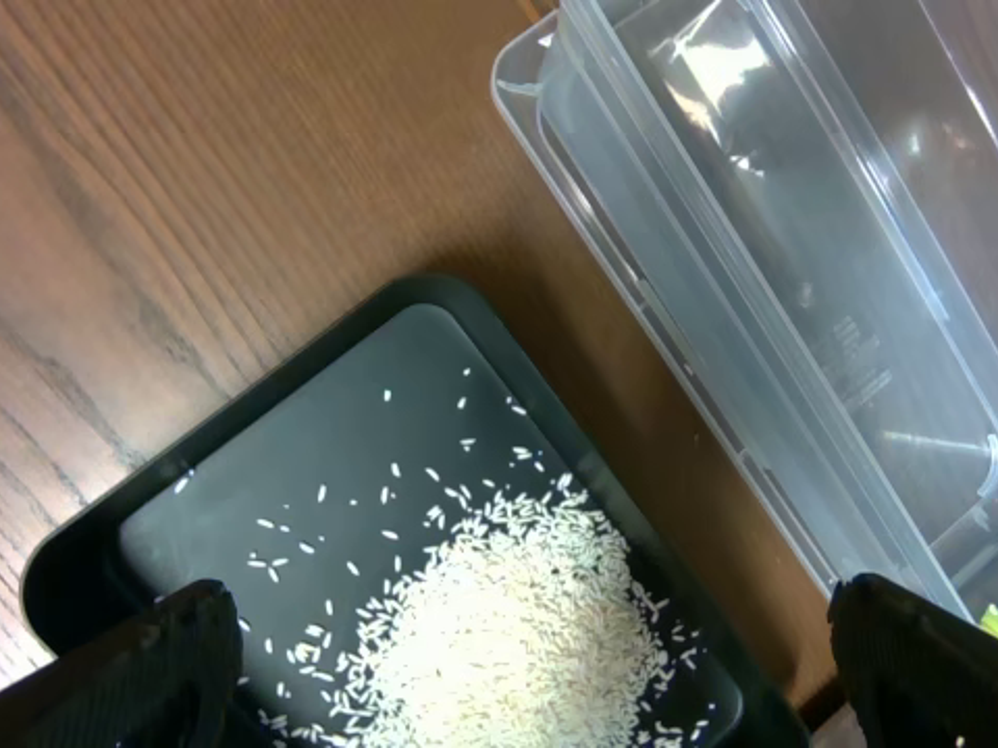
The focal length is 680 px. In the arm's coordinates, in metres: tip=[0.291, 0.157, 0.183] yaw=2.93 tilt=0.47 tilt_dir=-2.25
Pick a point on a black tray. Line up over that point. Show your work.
Black tray: pixel (310, 433)
Where the gripper would land: (423, 439)
Offset right in the picture ≈ -0.045 m
Offset up in the picture ≈ 0.003 m
Picture right, in the arm's axes = (cos(yaw), sin(yaw)) = (cos(2.93), sin(2.93)) = (-0.978, 0.210)
Picture up, in the arm's axes = (-sin(yaw), cos(yaw)) = (-0.210, -0.978)
Move = offset right × picture right + offset up × picture up = -0.045 × (-0.978, 0.210) + 0.003 × (-0.210, -0.978) = (0.043, -0.012) m
Goal = tip + move = (0.291, 0.157) + (0.043, -0.012) = (0.334, 0.145) m
Distance to move = √(0.043² + (-0.012)²) = 0.045 m
Lined up before the move (within 0.02 m)? 0.045 ≥ 0.02, so no
